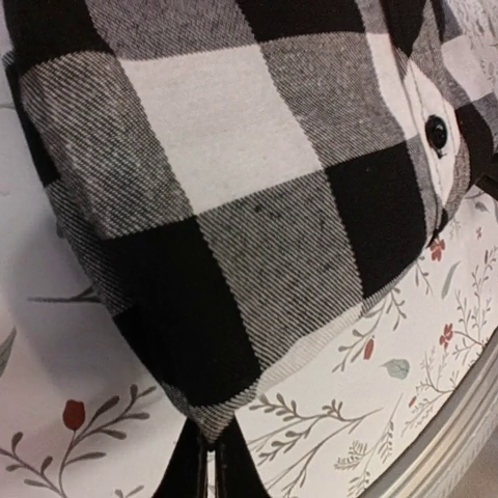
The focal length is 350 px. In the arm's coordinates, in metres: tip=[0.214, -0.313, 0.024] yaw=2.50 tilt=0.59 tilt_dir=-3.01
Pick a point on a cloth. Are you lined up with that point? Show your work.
Cloth: pixel (250, 175)
Spot straight below the gripper: (181, 392)
Gap right in the image ≈ 0.004 m
Gap up in the image ≈ 0.068 m
Image right, in the arm's axes = (cos(yaw), sin(yaw)) = (cos(2.50), sin(2.50)) = (-0.801, 0.598)
Image up, in the arm's axes = (-sin(yaw), cos(yaw)) = (-0.598, -0.801)
Move = gap right * image right + gap up * image up = 0.004 * (-0.801, 0.598) + 0.068 * (-0.598, -0.801) = (-0.044, -0.052) m
Target = tip + move = (0.214, -0.313) + (-0.044, -0.052) = (0.170, -0.365) m
Length of the move = sqrt((-0.044)^2 + (-0.052)^2) = 0.068 m
Lined up (within 0.02 m)? 0.068 >= 0.02, so no
